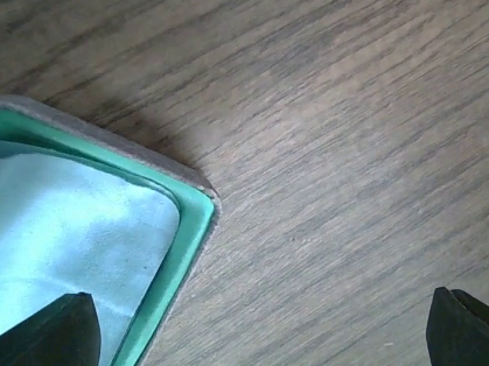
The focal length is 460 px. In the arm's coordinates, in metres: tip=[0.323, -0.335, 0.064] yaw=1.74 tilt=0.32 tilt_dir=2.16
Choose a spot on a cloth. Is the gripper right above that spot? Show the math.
Cloth: pixel (32, 226)
Where the gripper would land: (214, 216)
Gap right in the image ≈ -0.047 m
Gap up in the image ≈ 0.014 m (as if seen from straight overhead; perspective puts the point's pixel below the landing spot)
Image right, in the arm's axes = (cos(yaw), sin(yaw)) = (cos(1.74), sin(1.74)) = (-0.168, 0.986)
Image up, in the arm's axes = (-sin(yaw), cos(yaw)) = (-0.986, -0.168)
Move = gap right × image right + gap up × image up = -0.047 × (-0.168, 0.986) + 0.014 × (-0.986, -0.168) = (-0.006, -0.049) m
Target = tip + move = (0.323, -0.335) + (-0.006, -0.049) = (0.317, -0.384) m
Distance to move = √((-0.006)² + (-0.049)²) = 0.049 m
Lined up (within 0.02 m)? 0.049 ≥ 0.02, so no
